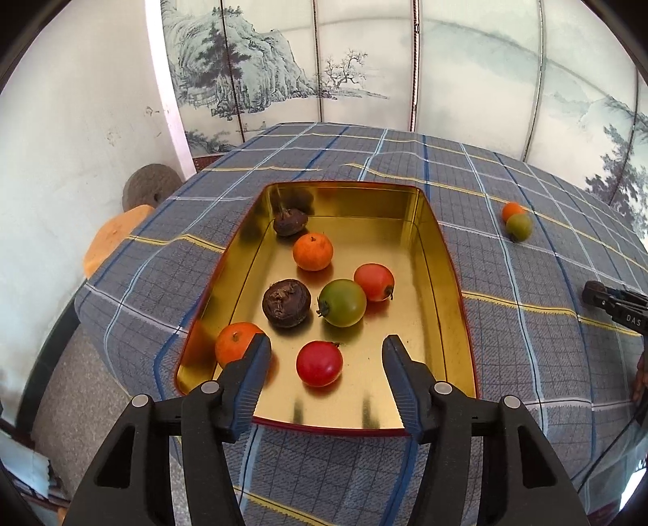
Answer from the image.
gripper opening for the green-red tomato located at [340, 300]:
3.5 cm
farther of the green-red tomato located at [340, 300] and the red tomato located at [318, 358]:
the green-red tomato
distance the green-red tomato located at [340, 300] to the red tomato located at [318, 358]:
4.6 cm
